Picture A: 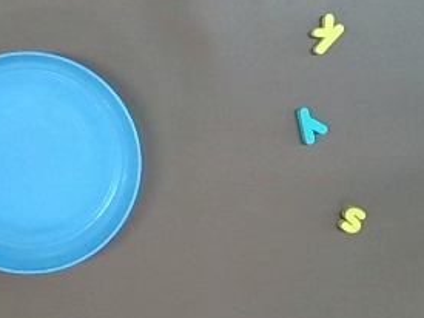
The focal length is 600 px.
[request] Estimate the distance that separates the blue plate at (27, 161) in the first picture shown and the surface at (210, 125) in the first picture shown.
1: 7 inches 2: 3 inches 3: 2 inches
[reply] 1: 7 inches
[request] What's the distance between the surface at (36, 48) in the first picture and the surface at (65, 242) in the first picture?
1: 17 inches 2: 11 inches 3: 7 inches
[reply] 3: 7 inches
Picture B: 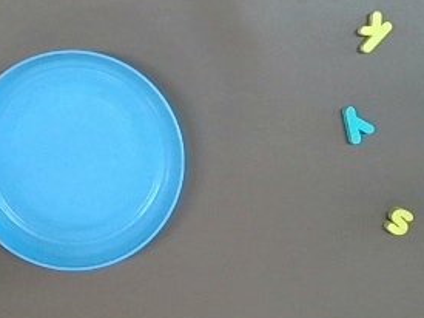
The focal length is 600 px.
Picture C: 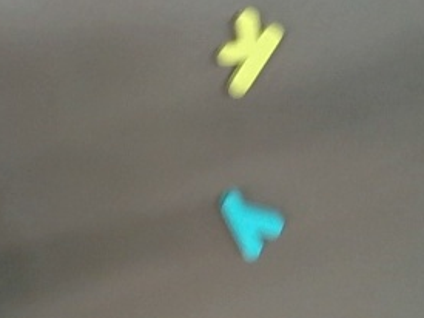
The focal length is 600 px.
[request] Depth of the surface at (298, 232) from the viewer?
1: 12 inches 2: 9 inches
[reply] 1: 12 inches
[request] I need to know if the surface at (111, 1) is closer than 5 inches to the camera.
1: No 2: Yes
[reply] 1: No
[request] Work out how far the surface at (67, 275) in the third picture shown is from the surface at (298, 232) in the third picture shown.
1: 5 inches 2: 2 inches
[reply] 1: 5 inches
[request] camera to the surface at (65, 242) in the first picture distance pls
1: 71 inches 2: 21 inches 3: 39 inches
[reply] 2: 21 inches
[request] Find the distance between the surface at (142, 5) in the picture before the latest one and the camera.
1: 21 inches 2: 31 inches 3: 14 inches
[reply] 1: 21 inches
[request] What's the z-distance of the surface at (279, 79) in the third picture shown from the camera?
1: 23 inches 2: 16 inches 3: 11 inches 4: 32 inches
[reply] 3: 11 inches
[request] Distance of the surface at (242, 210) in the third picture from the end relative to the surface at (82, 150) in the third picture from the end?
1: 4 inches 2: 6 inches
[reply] 2: 6 inches
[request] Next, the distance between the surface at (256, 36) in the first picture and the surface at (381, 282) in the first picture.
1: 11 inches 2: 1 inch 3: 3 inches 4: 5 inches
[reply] 1: 11 inches
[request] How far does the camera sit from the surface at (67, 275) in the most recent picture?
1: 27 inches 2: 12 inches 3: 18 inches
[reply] 2: 12 inches
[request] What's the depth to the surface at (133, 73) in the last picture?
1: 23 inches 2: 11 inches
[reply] 2: 11 inches
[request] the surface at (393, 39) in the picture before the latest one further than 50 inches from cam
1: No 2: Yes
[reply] 1: No
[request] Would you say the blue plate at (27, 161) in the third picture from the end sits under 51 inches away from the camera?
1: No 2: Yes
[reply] 2: Yes
